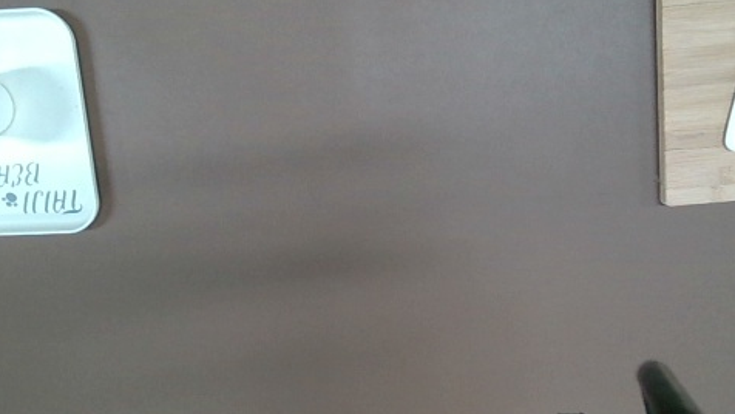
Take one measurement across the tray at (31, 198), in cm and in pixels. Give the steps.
Physical size ≈ 22.3 cm
Edge pixels: (3, 10), (10, 234)
Size in the image = sqrt((10 - 3)^2 + (234 - 10)^2) = 224 px
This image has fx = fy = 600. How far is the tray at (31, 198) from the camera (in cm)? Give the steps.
Distance from the camera = focal length * physical size / size in the image = 600 * 22.3 / 224 = 59.7 cm
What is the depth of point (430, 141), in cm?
58.6
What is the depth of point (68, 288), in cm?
62.8
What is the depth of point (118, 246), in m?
0.62
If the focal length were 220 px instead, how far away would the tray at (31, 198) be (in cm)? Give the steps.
Distance from the camera = focal length * physical size / size in the image = 220 * 22.3 / 224 = 21.9 cm
